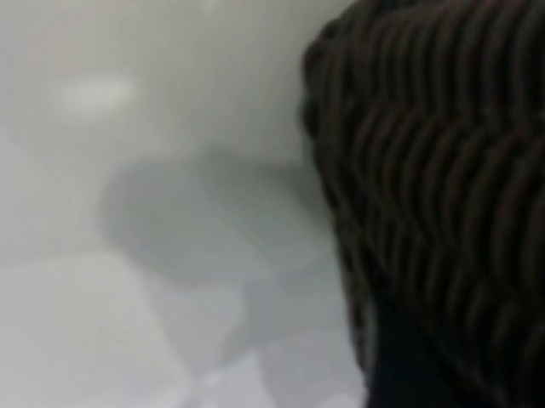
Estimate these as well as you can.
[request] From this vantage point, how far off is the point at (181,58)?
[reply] 0.123 meters
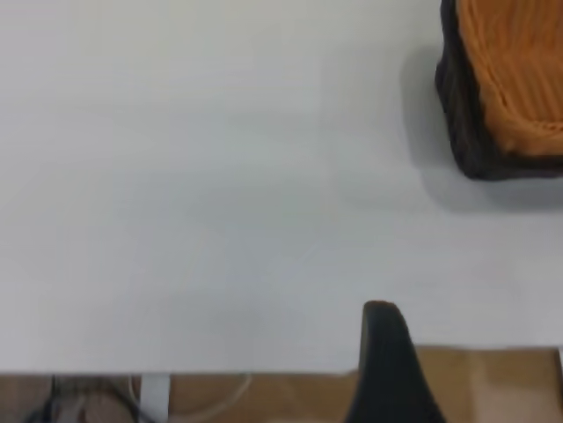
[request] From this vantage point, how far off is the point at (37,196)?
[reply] 0.509 meters
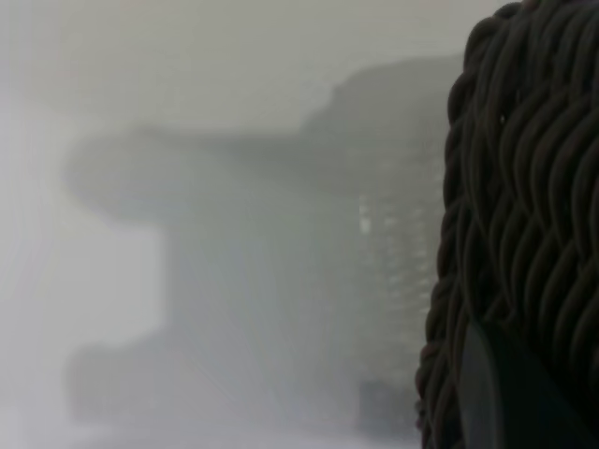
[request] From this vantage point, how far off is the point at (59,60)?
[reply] 0.196 meters
